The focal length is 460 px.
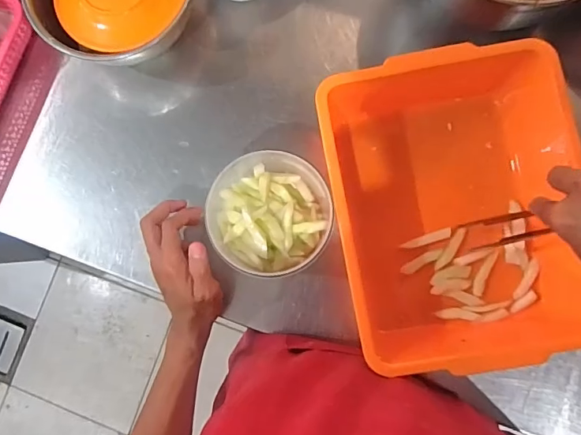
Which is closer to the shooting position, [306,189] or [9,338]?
[306,189]

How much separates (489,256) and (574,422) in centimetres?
19.6

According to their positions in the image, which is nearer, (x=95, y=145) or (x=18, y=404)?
(x=95, y=145)

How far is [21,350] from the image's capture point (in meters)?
1.367

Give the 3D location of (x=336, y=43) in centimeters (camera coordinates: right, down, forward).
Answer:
(5.5, -21.5, 56.9)

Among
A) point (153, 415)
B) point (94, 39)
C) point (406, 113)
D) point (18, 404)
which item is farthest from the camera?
point (18, 404)

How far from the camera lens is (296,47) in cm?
56.8

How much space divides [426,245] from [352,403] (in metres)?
0.229

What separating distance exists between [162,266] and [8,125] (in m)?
0.301

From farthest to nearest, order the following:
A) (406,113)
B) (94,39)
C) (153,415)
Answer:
(406,113) > (94,39) > (153,415)

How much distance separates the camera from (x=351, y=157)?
21.70 inches

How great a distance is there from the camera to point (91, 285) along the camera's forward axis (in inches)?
54.28

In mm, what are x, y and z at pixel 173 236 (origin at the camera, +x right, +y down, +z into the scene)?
(-122, 19, 469)

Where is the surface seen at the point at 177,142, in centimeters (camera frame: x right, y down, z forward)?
(-14.2, -9.4, 56.2)

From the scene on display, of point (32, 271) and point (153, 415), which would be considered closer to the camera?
point (153, 415)

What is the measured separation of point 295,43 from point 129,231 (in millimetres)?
309

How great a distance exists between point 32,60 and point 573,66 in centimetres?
70.9

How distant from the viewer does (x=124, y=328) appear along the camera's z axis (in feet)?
4.478

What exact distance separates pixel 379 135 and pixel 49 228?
41.9cm

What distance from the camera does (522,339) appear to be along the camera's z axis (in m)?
0.467

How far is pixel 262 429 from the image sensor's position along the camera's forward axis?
32.0cm

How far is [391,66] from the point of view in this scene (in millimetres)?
465

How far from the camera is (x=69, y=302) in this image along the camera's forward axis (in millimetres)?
1377
